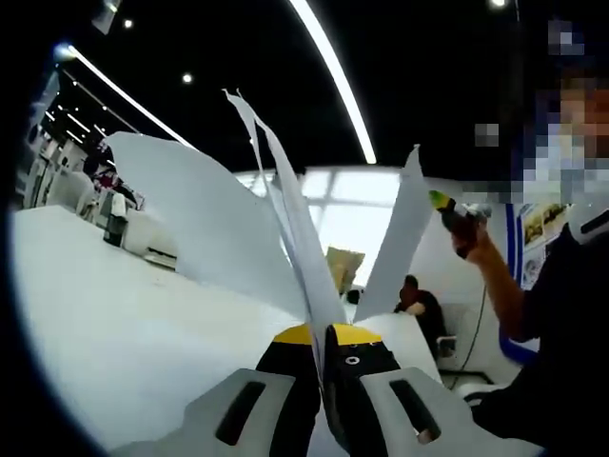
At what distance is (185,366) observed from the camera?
13.6 centimetres

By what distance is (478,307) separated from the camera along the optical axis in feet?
5.724

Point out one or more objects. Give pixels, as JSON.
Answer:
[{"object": "papers", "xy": [288, 238]}, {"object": "table", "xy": [105, 323]}, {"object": "seated person", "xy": [415, 303]}]

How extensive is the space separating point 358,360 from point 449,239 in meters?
2.684

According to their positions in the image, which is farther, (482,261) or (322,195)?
(322,195)

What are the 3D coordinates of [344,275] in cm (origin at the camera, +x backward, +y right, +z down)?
(-173.3, 20.9, 40.7)

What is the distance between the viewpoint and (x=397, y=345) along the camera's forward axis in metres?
0.457

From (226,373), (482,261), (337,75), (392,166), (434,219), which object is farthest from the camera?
(392,166)

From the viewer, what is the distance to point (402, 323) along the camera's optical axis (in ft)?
2.912

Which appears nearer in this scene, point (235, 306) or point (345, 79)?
point (235, 306)

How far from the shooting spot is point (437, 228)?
2314 mm

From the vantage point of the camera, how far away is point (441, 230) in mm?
2284

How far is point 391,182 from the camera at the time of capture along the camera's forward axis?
281.7cm

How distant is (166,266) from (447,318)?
8.641ft

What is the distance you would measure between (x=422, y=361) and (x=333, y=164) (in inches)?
132.63

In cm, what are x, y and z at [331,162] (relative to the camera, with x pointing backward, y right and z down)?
(-340.2, 18.2, -118.2)

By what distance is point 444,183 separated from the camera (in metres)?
2.430

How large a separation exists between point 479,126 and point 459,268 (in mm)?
1897
